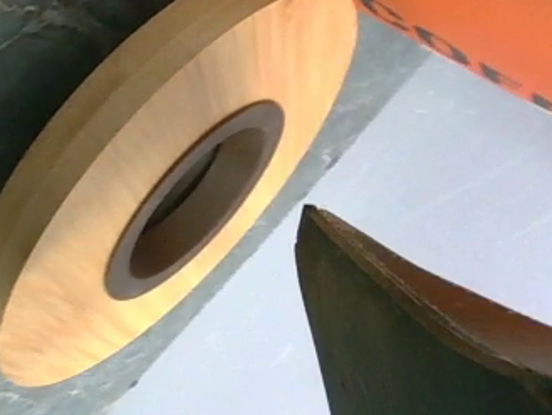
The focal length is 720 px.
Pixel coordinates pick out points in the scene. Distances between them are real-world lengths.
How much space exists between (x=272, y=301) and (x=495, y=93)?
0.170 m

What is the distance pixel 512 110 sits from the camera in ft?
1.401

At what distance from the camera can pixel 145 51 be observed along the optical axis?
0.124m

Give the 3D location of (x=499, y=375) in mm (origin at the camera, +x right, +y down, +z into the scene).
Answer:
(21, 16, 77)

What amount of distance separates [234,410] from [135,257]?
24.6 cm

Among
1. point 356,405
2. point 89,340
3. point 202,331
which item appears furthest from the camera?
point 202,331

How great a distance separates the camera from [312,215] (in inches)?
5.89

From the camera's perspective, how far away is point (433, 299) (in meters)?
0.103

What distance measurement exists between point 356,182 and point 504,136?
0.082 m

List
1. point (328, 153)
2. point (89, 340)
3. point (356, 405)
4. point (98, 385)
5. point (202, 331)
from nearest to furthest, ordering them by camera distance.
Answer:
point (356, 405) < point (89, 340) < point (98, 385) < point (328, 153) < point (202, 331)

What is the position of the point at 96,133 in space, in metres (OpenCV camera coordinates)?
(-0.031, -0.013, 0.121)

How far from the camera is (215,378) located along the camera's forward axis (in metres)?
0.409

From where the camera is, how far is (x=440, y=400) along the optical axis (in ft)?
0.294

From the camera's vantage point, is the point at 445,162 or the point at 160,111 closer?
the point at 160,111

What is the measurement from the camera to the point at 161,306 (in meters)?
0.211

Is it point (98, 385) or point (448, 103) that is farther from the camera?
point (448, 103)

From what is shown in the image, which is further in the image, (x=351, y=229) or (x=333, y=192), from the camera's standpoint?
(x=333, y=192)

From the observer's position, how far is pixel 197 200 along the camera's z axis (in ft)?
0.655

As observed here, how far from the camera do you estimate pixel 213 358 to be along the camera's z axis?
0.409 metres

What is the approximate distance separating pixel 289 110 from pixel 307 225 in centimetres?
4.6

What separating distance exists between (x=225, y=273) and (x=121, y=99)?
25.4 cm

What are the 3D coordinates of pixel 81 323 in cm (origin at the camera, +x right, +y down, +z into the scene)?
(-4.6, 2.8, 16.9)

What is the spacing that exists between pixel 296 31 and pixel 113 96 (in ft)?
0.162
